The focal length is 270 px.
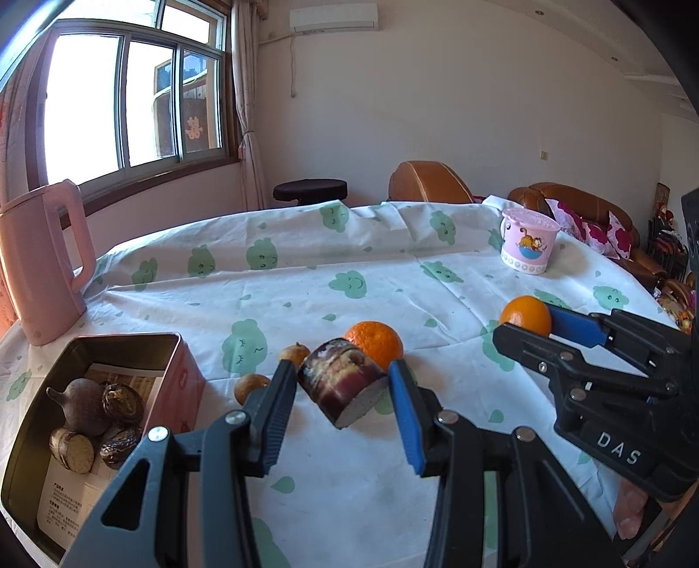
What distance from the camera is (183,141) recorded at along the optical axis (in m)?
1.34

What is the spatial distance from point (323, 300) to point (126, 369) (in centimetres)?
21.9

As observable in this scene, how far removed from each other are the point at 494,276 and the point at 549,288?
9.5cm

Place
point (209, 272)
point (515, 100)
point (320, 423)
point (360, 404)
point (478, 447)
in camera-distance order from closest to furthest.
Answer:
1. point (478, 447)
2. point (360, 404)
3. point (320, 423)
4. point (209, 272)
5. point (515, 100)

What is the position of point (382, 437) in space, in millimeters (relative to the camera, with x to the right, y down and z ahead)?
(22, 97, 149)

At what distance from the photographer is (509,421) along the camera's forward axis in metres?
0.15

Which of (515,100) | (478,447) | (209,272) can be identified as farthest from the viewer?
(515,100)

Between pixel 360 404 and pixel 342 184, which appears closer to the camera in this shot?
pixel 360 404

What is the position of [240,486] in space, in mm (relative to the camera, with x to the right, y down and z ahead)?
(-27, 50, 48)

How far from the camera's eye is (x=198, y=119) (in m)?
1.51

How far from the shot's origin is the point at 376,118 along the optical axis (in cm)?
204.0

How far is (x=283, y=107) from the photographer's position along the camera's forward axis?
2003 mm

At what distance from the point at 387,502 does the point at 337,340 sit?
0.322 feet

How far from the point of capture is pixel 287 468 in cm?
12.8

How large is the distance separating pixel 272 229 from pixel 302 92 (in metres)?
2.30

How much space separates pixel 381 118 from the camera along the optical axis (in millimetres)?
2035

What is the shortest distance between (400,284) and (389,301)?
41 millimetres

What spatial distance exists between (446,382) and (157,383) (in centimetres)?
23.7

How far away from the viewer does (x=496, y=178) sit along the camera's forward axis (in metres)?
2.17

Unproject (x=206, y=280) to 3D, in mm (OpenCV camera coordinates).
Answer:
(-189, -7, 320)

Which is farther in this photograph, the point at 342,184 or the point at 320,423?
the point at 342,184

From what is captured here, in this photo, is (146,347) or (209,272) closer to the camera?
(146,347)

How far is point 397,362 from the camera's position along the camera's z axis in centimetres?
10.9
